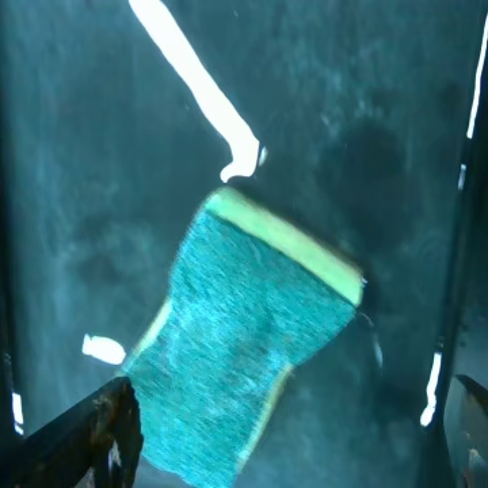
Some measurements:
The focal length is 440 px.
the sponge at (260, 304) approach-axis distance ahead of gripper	1.7 inches
